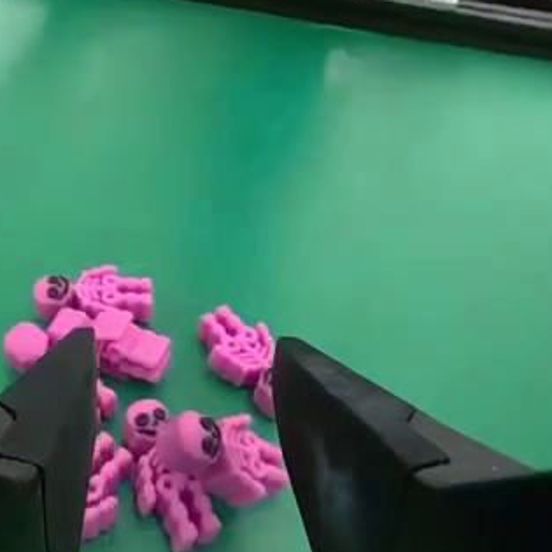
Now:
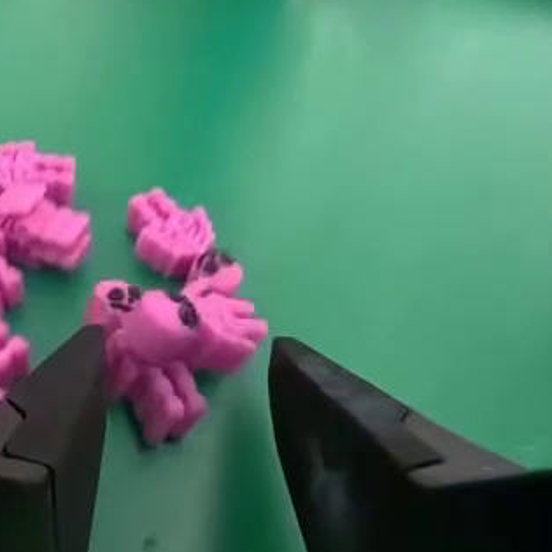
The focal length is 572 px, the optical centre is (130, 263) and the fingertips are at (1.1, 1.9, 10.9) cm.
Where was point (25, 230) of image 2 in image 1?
[116, 351]
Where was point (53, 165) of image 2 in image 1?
[133, 287]
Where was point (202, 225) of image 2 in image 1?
[265, 340]
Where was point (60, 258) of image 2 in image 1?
[146, 374]
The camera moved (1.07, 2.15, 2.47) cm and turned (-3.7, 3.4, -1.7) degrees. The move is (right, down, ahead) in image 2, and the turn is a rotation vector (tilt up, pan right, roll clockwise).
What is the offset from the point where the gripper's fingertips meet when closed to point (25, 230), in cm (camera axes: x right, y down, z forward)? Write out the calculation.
Match in image 1: (116, 351)
Lens distortion: small
Corrected for the turn = (116, 351) rotated by (3.7, -3.4, 1.7) degrees = (80, 313)
Disparity in y = 313 - 230 = 83 px
Pixels from centre = 313 - 263 = 50 px
Depth = (focal length * move down - pixels from centre * move ahead) / disparity = (572 * 2.15 - 50 * 2.47) / 83 = (1229.8 - 123.5) / 83 = 1106.3 / 83 = 13.3 cm
Right of the camera = (x - centre x) * depth / focal length = (25 - 130) * 13.3 / 572 = -2.4 cm
Down from the camera = (y - centre y) * depth / focal length = (230 - 263) * 13.3 / 572 = -0.8 cm
Offset = (right, down, depth) - fingertips = (-2.4, -0.8, 13.3) - (1.1, 1.9, 10.9) = (-3.5, -2.7, 2.4) cm
Between the fingers? no
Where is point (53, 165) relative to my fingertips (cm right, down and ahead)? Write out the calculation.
Match in image 1: (133, 287)
Lens distortion: small
Corrected for the turn = (133, 287) rotated by (3.7, -3.4, 1.7) degrees = (99, 250)
Disparity in y = 250 - 165 = 85 px
Pixels from centre = 250 - 263 = -13 px
Depth = (focal length * move down - pixels from centre * move ahead) / disparity = (572 * 2.15 - (-13) * 2.47) / 85 = (1229.8 - (-32.11)) / 85 = 1261.91 / 85 = 14.8 cm
Right of the camera = (x - centre x) * depth / focal length = (53 - 130) * 14.8 / 572 = -2.0 cm
Down from the camera = (y - centre y) * depth / focal length = (165 - 263) * 14.8 / 572 = -2.5 cm
Offset = (right, down, depth) - fingertips = (-2.0, -2.5, 14.8) - (1.1, 1.9, 10.9) = (-3.1, -4.4, 3.9) cm
Between the fingers? no
